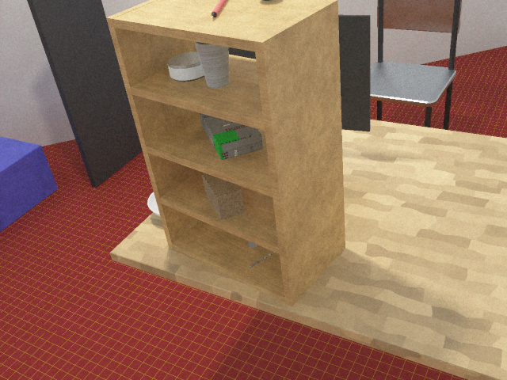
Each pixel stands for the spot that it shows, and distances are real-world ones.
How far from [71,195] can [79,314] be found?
38.55 inches

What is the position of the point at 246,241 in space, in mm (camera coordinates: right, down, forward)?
(-17, 130, 1367)

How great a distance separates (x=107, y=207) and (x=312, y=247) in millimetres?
2000

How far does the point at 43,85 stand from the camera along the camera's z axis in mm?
3436

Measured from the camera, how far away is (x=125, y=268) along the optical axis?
2529mm

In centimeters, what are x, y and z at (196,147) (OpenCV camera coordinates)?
(-12.5, -9.3, 119.9)

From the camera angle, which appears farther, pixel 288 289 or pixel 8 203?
pixel 8 203

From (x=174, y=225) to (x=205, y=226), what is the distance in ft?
0.30

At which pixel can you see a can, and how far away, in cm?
[185,67], 111.7 cm

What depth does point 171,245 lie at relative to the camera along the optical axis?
1403 mm

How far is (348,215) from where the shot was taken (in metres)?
1.43

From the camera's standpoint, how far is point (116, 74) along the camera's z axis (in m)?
3.10

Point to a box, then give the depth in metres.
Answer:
[230, 137], 1.142 metres

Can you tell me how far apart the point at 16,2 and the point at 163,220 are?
7.943 ft

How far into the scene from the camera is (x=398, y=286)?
1208 mm

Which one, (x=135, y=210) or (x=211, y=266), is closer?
(x=211, y=266)

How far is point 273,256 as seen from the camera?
4.295 ft

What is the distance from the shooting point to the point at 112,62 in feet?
10.01

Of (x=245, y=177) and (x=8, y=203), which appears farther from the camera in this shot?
(x=8, y=203)
